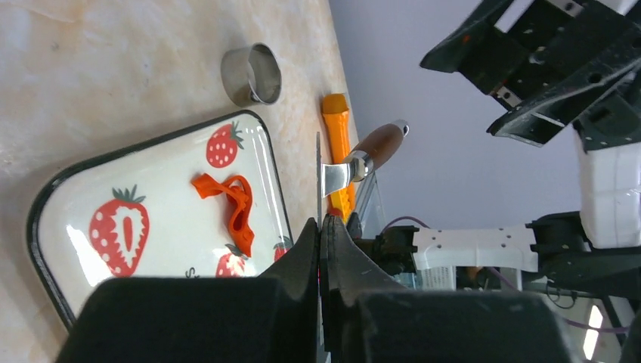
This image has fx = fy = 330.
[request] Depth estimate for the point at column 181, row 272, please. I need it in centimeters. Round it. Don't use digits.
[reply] Twenty-nine centimetres.
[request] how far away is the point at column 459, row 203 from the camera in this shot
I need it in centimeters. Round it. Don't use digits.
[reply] Ninety centimetres.
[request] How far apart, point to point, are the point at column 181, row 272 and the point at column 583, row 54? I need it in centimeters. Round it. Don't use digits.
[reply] Thirty-eight centimetres.
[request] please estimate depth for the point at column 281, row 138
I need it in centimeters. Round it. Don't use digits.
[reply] Forty-seven centimetres.
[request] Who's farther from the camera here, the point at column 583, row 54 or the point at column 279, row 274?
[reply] The point at column 583, row 54.
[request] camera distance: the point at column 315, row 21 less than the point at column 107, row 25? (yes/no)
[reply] No.
